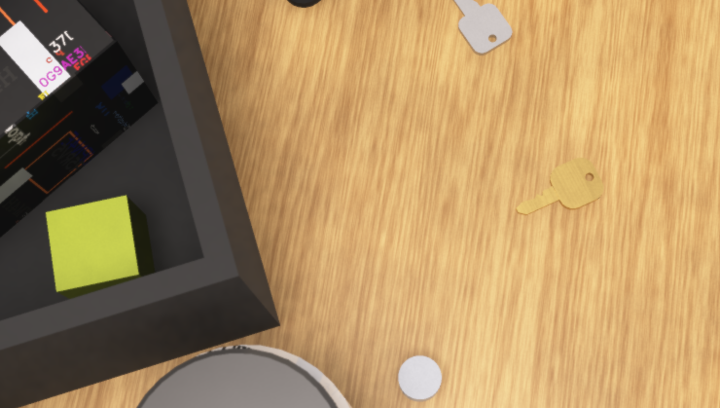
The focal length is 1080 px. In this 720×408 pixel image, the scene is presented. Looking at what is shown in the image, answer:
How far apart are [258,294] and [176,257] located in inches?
3.30

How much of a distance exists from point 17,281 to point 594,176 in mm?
267

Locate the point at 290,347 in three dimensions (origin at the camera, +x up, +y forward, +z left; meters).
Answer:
(-0.064, 0.483, 0.031)

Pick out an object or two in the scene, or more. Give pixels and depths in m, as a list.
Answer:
- cube (98, 245): 0.459 m
- cap (419, 378): 0.462 m
- key (476, 17): 0.515 m

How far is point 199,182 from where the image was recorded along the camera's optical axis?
37.9 centimetres

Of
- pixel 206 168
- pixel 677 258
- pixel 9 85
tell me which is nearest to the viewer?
pixel 206 168

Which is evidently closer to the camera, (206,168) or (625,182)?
(206,168)

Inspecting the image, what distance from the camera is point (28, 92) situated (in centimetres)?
43.5

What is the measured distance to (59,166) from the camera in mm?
488

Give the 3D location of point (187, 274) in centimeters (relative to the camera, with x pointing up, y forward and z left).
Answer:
(-2.4, 37.1, 5.9)

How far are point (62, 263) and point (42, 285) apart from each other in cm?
4.1

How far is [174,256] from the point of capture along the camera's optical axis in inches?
19.40

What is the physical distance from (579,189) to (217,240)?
0.191 m

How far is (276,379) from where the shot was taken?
14.60 inches

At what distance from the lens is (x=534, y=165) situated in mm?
499

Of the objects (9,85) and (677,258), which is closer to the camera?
(9,85)

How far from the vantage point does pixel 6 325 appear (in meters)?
0.369

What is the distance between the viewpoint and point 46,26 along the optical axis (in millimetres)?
442
